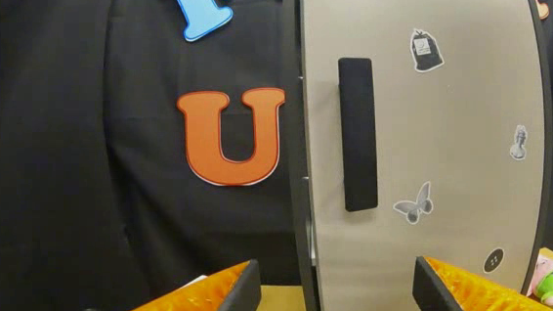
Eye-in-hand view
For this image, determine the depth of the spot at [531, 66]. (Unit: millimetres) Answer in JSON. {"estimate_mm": 270}
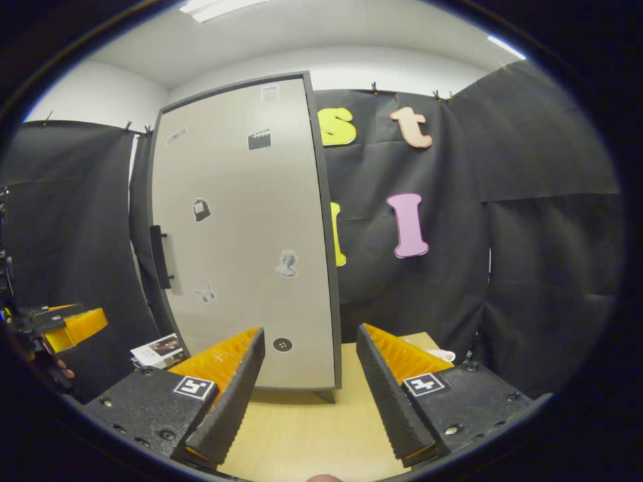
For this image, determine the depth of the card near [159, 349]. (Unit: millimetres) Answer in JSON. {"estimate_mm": 430}
